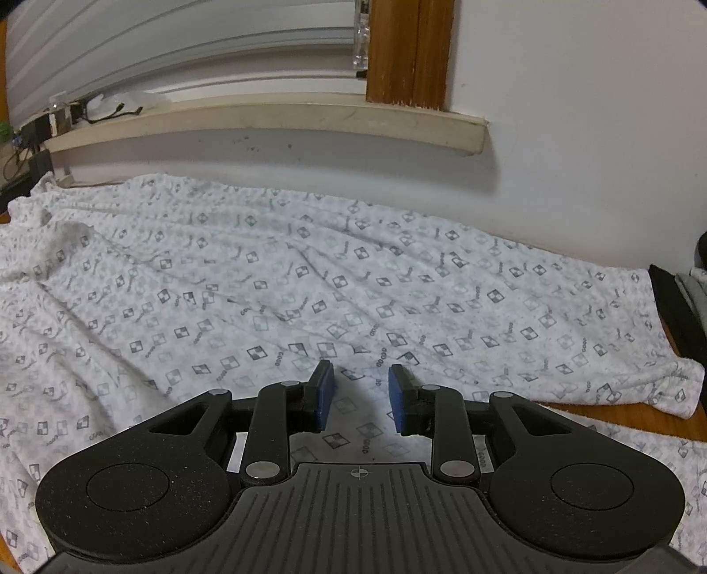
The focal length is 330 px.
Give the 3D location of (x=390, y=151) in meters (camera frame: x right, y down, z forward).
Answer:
(0.030, -0.136, 0.308)

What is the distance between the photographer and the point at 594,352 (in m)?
0.181

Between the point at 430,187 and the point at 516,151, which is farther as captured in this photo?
the point at 430,187

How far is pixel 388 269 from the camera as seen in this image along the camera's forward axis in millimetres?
242

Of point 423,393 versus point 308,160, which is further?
point 308,160

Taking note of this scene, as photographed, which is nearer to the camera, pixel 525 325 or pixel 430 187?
pixel 525 325

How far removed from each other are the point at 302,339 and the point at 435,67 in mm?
248

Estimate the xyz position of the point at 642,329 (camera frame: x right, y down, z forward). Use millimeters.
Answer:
(232, 33, 198)

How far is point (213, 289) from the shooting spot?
0.214 meters

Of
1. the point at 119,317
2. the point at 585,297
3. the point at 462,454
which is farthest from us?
the point at 585,297

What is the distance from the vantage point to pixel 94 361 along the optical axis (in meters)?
0.150

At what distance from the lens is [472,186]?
0.303 m

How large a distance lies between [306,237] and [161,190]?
23.9 centimetres

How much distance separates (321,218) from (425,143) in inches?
4.86

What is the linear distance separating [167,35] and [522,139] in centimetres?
52.9

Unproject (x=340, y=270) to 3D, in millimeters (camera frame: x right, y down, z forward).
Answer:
(-14, -13, 238)

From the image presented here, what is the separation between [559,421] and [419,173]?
0.285 metres

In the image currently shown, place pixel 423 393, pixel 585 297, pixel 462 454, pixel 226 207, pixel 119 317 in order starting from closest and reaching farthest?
pixel 462 454, pixel 423 393, pixel 119 317, pixel 585 297, pixel 226 207

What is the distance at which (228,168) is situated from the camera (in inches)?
14.65

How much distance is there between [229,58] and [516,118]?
1.289 ft

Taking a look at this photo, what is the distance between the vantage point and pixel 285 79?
37.6 cm

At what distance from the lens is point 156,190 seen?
14.06 inches

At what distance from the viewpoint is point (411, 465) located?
0.196ft
